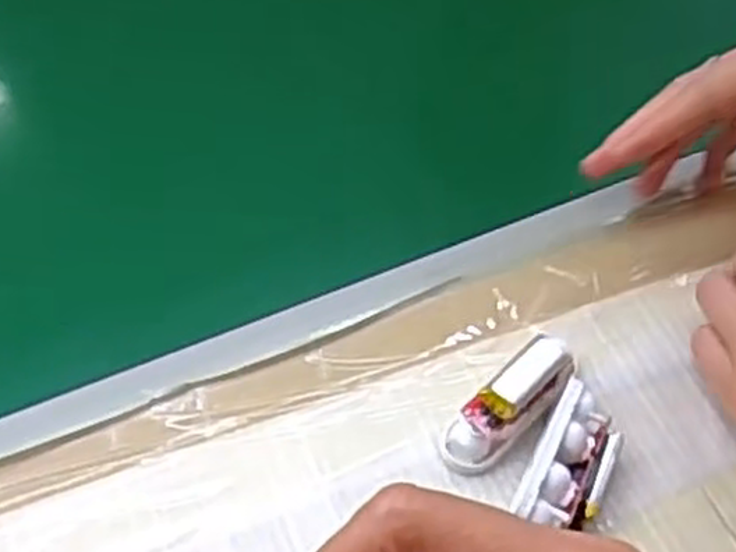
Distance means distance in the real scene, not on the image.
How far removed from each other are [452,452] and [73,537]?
133mm

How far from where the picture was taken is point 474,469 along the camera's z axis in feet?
1.175

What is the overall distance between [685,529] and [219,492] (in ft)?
0.531

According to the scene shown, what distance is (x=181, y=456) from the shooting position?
0.368 m

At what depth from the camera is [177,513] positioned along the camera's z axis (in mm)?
354

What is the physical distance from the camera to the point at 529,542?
217 millimetres

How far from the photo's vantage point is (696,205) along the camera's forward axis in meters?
0.441

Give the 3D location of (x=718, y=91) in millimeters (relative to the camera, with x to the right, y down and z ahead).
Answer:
(130, -68, 387)

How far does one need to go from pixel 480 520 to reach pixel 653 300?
0.690 feet

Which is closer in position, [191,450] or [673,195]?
[191,450]

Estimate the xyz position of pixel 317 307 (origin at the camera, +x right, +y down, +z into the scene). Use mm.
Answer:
(-20, 13, 414)

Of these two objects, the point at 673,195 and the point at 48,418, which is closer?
the point at 48,418

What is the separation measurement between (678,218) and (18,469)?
0.922 ft

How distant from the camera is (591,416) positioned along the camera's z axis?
1.176 ft

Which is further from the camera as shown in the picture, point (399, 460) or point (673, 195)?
point (673, 195)

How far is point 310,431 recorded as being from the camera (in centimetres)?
37.2

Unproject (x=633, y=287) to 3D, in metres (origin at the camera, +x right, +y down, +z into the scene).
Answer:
(0.105, 0.005, 0.410)

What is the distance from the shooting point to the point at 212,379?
1.278 feet

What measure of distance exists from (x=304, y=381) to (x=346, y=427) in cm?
2.6

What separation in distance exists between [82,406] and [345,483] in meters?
0.103

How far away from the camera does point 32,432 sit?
37.5 cm
